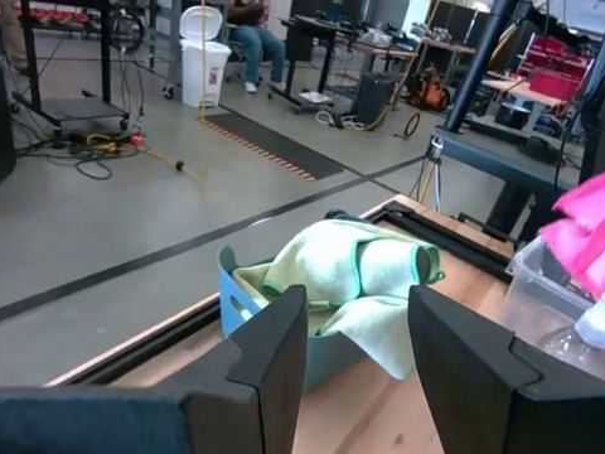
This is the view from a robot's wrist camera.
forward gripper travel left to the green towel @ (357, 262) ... 34.9 centimeters
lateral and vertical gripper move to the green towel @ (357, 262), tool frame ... right: 3.0 centimeters; down: 14.7 centimeters
